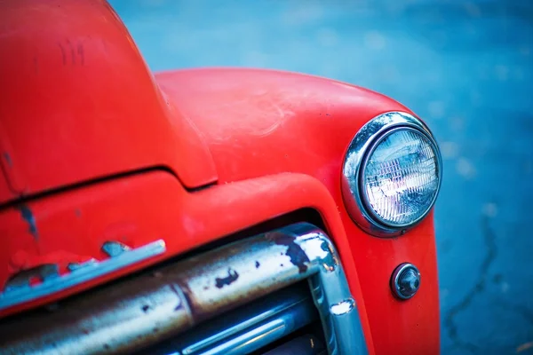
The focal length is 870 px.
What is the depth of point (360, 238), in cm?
149.5
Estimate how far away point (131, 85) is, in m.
1.353
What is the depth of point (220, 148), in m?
1.403
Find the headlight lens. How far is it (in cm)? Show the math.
Position in the image: (391, 174)
Edges: (378, 235), (403, 113)
Span in the image = sqrt((403 - 378)^2 + (235 - 113)^2) = 125 px
Actual span: about 21.3 cm
Depth = focal length * actual span / span in the image = 870 * 21.3 / 125 = 148.2 cm
